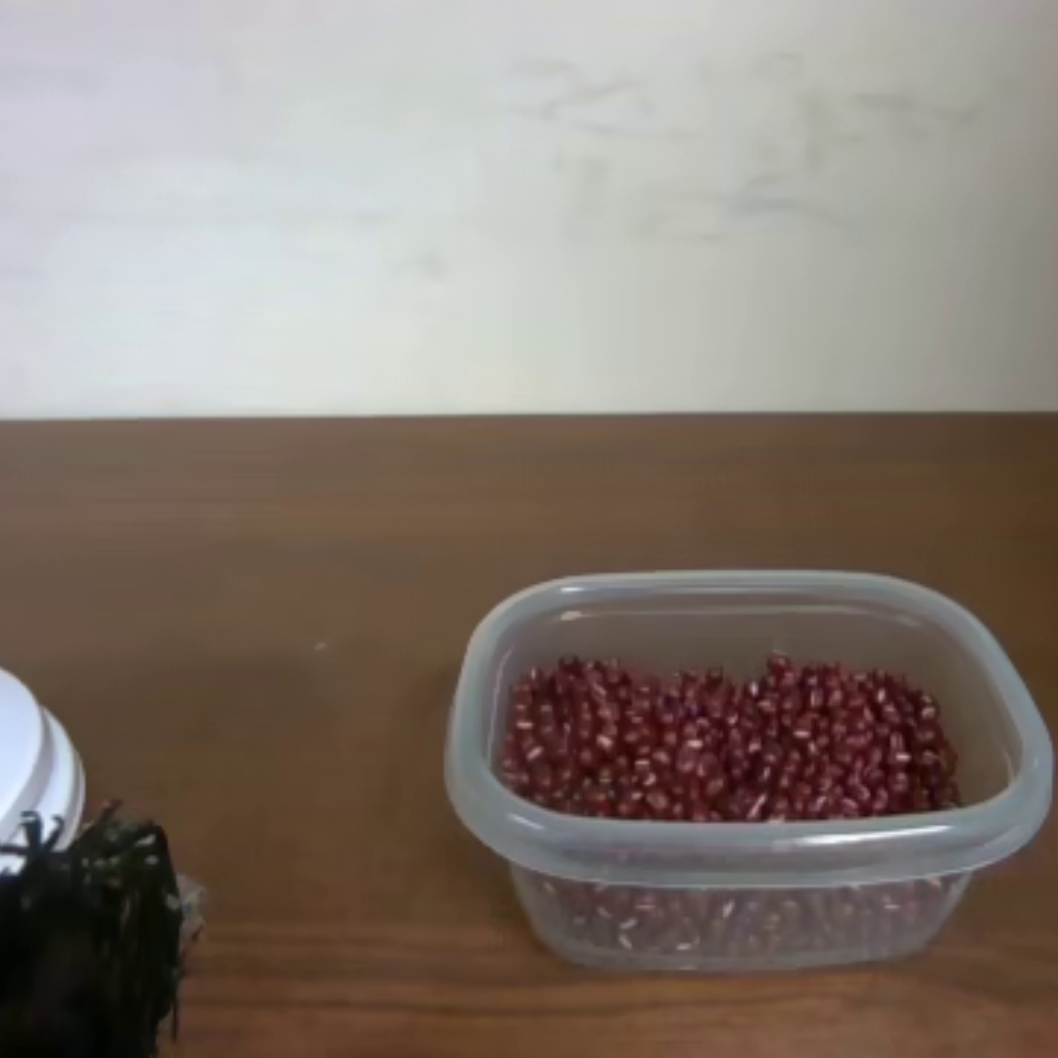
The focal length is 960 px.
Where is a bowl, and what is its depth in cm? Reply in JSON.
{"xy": [645, 894], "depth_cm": 24.1}
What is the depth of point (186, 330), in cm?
58.5
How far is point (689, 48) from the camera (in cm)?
52.5
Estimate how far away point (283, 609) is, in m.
0.428
